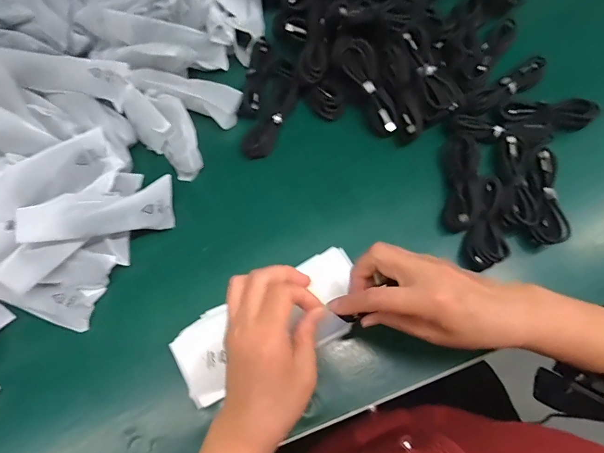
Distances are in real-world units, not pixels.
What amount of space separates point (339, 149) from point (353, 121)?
37mm

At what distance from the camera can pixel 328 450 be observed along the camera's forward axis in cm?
35.3

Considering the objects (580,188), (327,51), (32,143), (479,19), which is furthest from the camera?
(580,188)

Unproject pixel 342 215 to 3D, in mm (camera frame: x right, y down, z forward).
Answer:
(53, -13, 509)

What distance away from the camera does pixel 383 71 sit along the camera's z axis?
1.506ft

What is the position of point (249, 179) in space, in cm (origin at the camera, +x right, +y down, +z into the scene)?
(-7.1, -6.2, 49.1)

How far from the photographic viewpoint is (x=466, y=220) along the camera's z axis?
1.354 ft

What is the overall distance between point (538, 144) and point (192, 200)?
1.378ft

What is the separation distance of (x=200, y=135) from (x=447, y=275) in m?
0.333

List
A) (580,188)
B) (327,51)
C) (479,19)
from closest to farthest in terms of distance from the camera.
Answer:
(327,51), (479,19), (580,188)

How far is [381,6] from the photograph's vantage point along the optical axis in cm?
48.7

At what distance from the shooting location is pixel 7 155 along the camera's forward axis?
375 mm

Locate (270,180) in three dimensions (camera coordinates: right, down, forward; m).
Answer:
(-0.044, -0.061, 0.494)

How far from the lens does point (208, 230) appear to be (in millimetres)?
487

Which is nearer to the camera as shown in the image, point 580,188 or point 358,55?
point 358,55

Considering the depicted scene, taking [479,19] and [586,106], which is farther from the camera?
[479,19]

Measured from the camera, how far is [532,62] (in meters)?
0.491

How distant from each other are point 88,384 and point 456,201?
0.447 m

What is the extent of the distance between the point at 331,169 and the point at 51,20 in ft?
1.298

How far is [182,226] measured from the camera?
0.470m

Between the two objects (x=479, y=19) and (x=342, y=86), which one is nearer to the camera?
(x=342, y=86)

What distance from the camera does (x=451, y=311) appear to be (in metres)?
0.272

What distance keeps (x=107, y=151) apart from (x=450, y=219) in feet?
1.299
